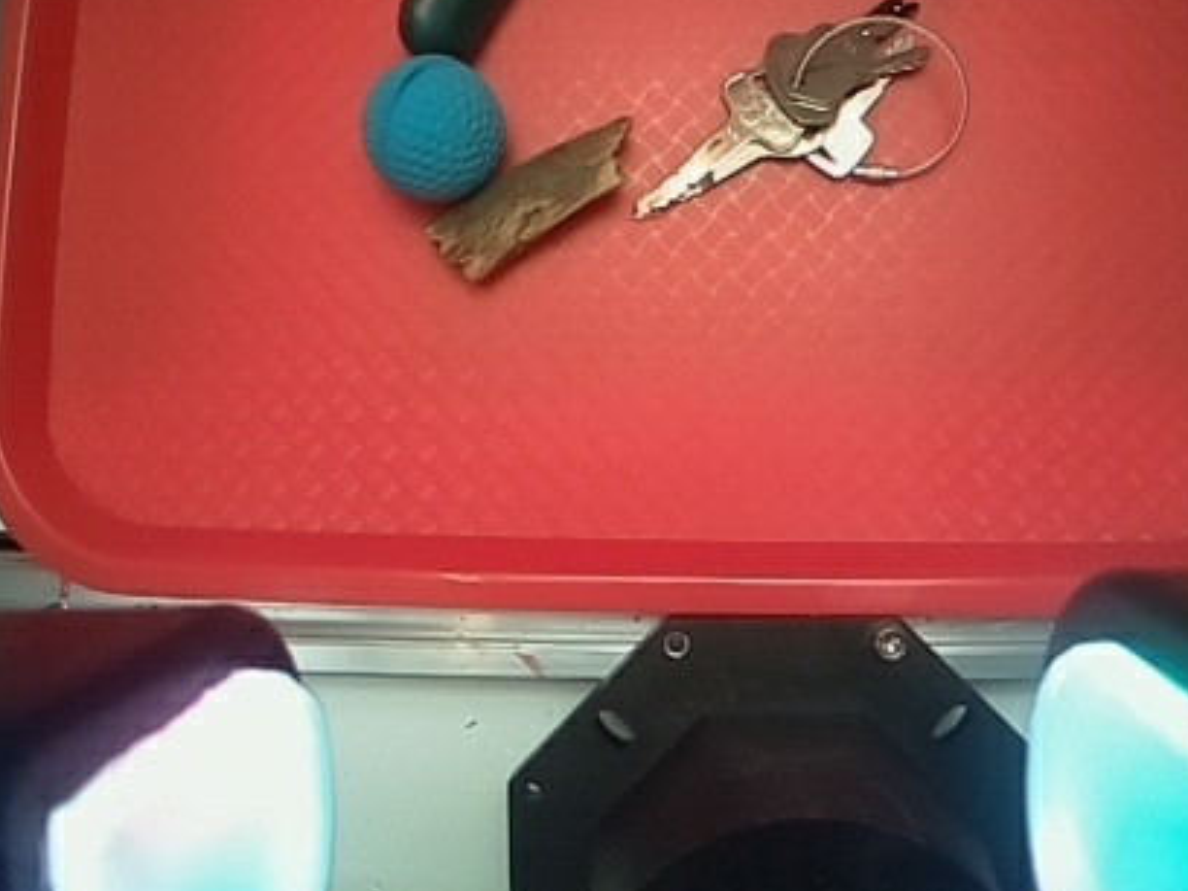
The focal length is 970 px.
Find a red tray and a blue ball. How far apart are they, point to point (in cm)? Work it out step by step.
Red tray: at (1006, 377), depth ≈ 28.9 cm
Blue ball: at (432, 115), depth ≈ 26.1 cm
Gap across the image ≈ 18.2 cm
Depth gap = 28.9 − 26.1 = 2.8 cm
Total distance = √(gap across the image² + depth gap²) = √(18.2² + 2.8²) = 18.4 cm
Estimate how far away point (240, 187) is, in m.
0.301
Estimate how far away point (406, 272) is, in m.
0.296
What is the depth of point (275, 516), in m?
0.291
